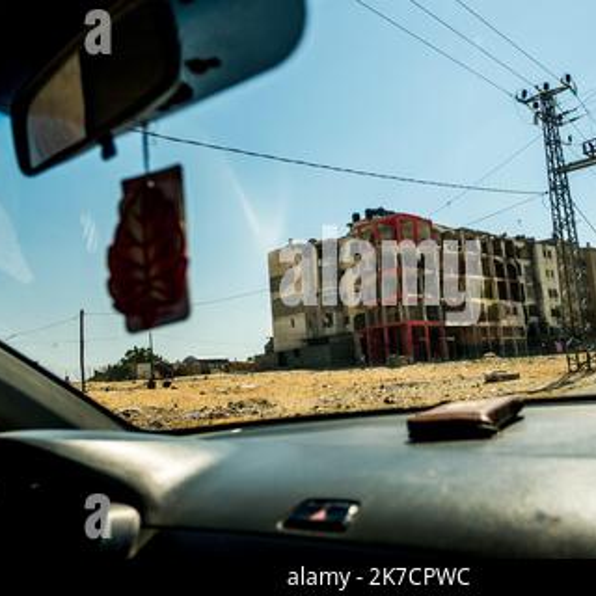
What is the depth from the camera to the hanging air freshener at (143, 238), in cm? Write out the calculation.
Opposite edges: (143, 173), (150, 330)
Physical size across the view ≈ 24.4 cm
Size in the image = √((150 - 143)² + (330 - 173)²) = 157 px
Focal length ≈ 590 px
Distance = focal length · physical size / size in the image = 590 · 24.4 / 157 = 91.7 cm
